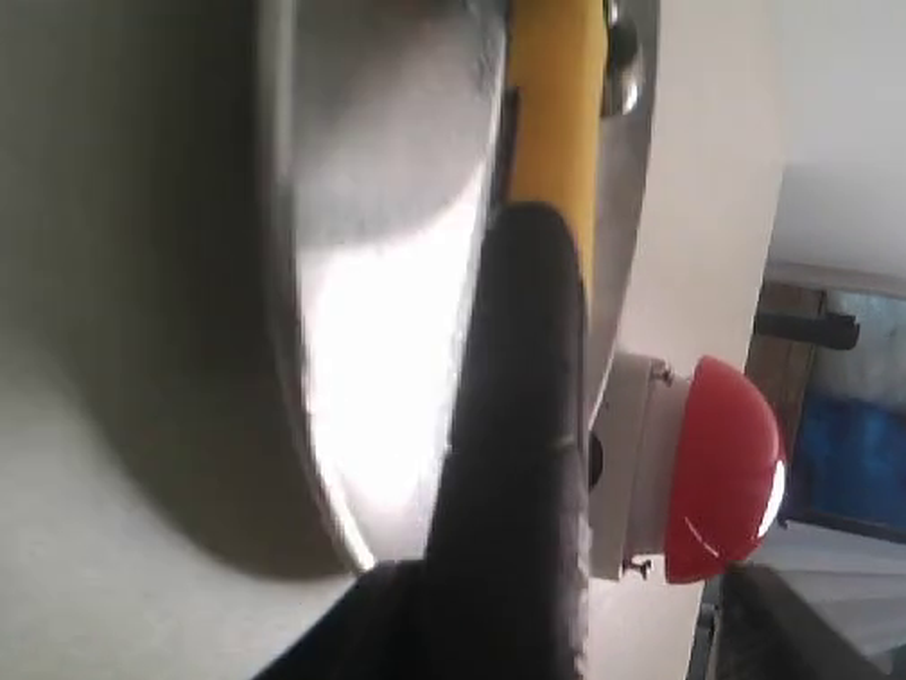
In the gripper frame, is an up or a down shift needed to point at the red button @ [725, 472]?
It's down in the gripper's frame.

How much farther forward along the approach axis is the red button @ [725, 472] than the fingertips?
18.5 centimetres or so.

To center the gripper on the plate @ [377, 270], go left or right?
For the plate @ [377, 270], it's left.

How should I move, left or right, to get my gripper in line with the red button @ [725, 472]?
Looks like right.

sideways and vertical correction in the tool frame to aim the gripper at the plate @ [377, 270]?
Shift 4.0 centimetres to the left and 3.3 centimetres up.

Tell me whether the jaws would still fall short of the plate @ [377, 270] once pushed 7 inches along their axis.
nope

